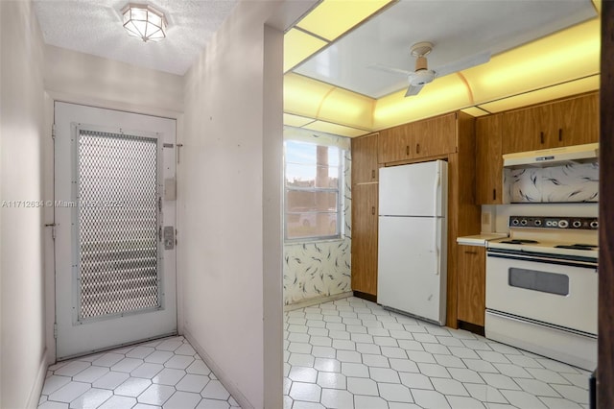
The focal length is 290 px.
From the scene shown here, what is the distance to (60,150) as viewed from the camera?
2.40 m

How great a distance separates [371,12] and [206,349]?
273cm

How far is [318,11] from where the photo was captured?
180cm

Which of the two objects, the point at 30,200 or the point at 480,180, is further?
the point at 480,180

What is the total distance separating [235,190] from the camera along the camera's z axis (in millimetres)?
1887

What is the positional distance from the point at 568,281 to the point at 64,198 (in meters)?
4.28

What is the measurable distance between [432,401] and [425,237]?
1.69m

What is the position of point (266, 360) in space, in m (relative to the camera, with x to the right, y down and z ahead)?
(-0.23, 0.86, 1.59)

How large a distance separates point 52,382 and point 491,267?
382cm

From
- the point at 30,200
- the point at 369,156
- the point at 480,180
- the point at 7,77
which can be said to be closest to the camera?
the point at 7,77

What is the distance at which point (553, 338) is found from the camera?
2480mm

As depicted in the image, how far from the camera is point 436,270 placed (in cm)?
313

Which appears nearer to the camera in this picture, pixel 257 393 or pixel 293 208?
pixel 257 393

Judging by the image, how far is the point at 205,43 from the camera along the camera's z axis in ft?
7.59

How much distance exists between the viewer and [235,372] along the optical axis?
1909mm

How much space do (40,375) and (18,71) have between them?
1986 mm

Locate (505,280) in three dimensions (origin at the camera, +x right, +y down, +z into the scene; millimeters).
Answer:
(1910, 735, 2771)

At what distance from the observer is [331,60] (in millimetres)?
2742

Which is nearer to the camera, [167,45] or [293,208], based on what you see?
[167,45]

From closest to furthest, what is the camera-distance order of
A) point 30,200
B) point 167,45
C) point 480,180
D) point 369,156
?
point 30,200 → point 167,45 → point 480,180 → point 369,156

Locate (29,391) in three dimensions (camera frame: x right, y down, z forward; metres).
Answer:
(-1.64, 1.10, 1.70)

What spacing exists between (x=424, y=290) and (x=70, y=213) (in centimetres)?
354

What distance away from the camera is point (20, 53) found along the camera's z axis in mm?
1586
